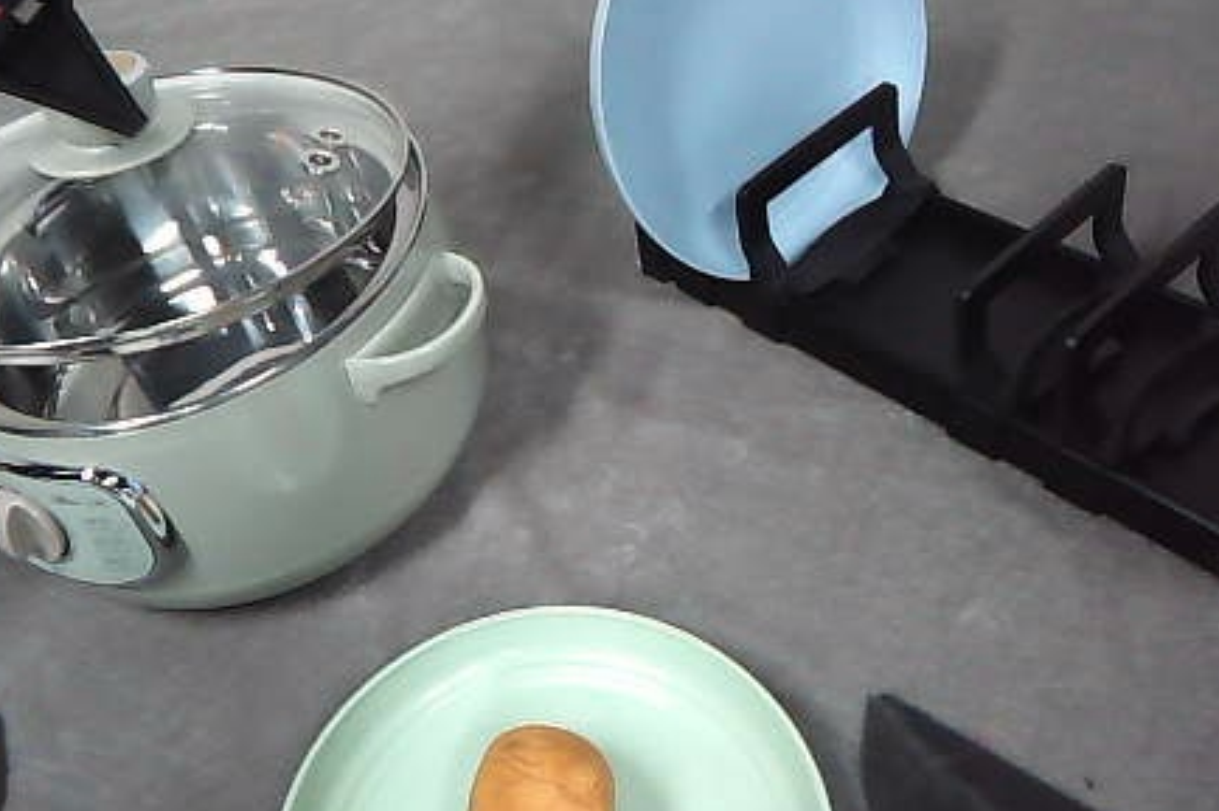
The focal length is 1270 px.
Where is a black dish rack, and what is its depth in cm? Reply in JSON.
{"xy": [1063, 357], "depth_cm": 51.3}
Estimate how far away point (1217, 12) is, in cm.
71.9
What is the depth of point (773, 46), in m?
0.630
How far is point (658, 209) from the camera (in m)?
0.600
